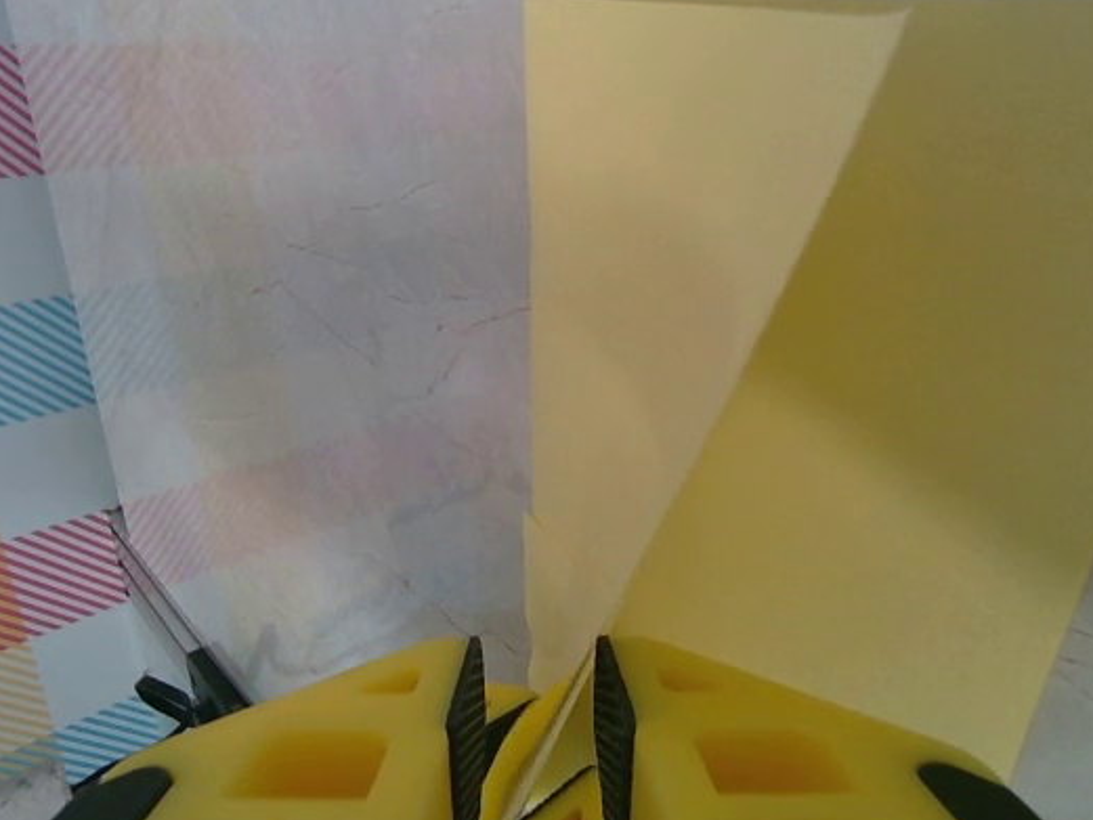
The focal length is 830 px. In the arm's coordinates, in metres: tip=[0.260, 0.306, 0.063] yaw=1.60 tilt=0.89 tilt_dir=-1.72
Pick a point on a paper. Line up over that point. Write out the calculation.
Paper: at (882, 531)
Where the gripper would land: (805, 527)
Offset right in the picture ≈ 0.011 m
Offset up in the picture ≈ 0.004 m
Picture right, in the arm's axes = (cos(yaw), sin(yaw)) = (cos(1.60), sin(1.60)) = (-0.029, 1.000)
Picture up, in the arm's axes = (-sin(yaw), cos(yaw)) = (-1.000, -0.029)
Move = offset right · picture right + offset up · picture up = 0.011 · (-0.029, 1.000) + 0.004 · (-1.000, -0.029) = (-0.004, 0.011) m
Target = tip + move = (0.260, 0.306) + (-0.004, 0.011) = (0.256, 0.317) m
Length of the move = √((-0.004)² + 0.011²) = 0.012 m
Lined up before moving (within 0.02 m)? 0.012 < 0.02, so yes
